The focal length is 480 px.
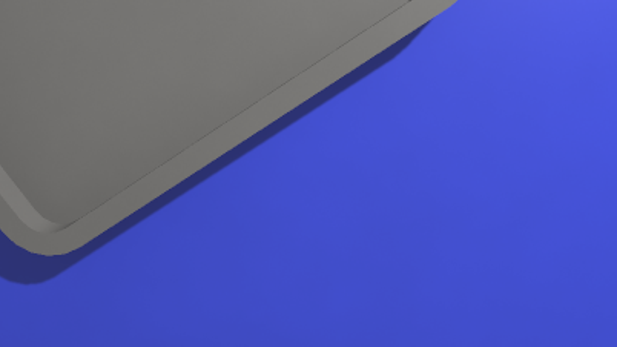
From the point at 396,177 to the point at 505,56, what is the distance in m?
0.054

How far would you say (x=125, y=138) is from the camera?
6.50 inches

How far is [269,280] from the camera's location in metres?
0.182

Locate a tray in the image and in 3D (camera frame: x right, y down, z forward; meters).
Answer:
(125,36), at (-0.061, -0.046, 0.158)

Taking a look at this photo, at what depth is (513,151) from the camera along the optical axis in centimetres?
17.6

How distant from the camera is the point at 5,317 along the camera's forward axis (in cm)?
18.0

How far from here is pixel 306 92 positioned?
0.155 metres

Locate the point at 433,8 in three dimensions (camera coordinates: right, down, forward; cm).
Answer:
(3.8, -5.0, 15.1)

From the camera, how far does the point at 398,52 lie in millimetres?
167

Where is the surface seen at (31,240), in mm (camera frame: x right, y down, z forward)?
(-95, 23, 160)

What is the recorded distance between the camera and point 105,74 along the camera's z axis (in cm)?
16.0

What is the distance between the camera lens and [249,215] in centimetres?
17.6

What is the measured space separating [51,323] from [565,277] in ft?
0.646
